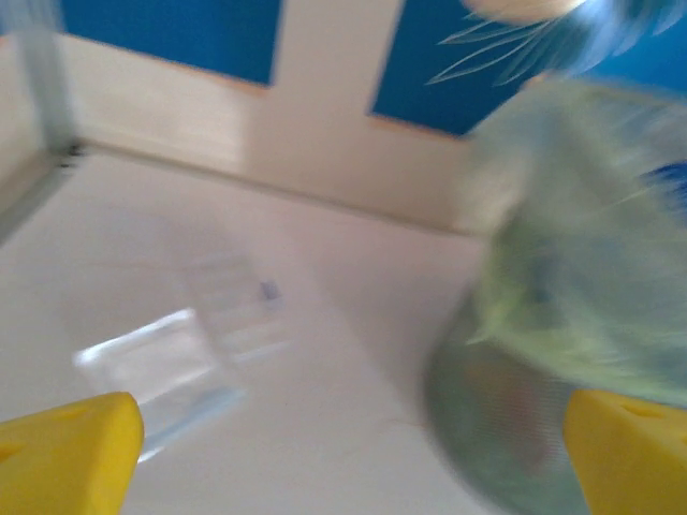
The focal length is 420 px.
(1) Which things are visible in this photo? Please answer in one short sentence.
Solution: The photo shows a mesh bin with a translucent liner, clear plastic packaging on a pale floor, a white and blue background, and two yellow gripper fingers.
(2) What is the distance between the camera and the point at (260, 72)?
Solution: The depth is 20.1 inches.
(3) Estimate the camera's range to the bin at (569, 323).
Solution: Looks like 8.3 inches.
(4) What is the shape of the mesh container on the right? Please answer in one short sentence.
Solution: The mesh container appears round, with a curved base.
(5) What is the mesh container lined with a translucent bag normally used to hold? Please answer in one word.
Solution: Rubbish
